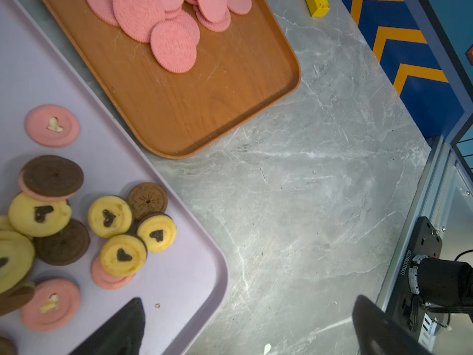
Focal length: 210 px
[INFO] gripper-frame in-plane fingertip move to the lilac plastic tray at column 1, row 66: left: 18.1 cm / up: 9.2 cm
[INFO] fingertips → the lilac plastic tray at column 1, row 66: 23.3 cm
